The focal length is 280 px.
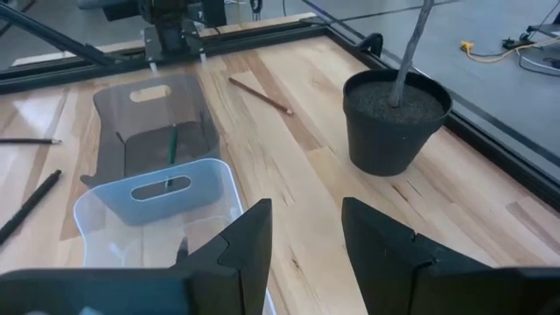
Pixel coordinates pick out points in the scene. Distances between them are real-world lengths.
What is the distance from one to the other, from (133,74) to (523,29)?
379.4 centimetres

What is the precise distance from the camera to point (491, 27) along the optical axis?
2978mm

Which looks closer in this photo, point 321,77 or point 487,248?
point 487,248

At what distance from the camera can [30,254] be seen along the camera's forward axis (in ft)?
0.995

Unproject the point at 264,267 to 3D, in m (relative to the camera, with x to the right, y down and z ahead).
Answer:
(-0.005, 0.033, 0.085)

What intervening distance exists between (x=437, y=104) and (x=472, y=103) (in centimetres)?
209.6

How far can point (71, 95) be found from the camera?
0.542 m

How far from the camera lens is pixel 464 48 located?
265.0cm

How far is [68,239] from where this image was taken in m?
0.315

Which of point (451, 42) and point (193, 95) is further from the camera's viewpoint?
point (451, 42)

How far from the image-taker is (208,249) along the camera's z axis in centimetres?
6.6

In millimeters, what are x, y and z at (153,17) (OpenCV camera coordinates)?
(-258, -286, 571)

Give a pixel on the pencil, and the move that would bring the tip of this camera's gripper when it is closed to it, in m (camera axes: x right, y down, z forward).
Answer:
(261, 96), offset (-0.046, -0.131, 0.404)

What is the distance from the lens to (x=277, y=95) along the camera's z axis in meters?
0.520

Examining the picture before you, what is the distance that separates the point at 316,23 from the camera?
0.729m

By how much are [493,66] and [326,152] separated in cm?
274.0

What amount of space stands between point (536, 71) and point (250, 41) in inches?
108.77

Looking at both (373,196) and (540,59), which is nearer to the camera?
(373,196)
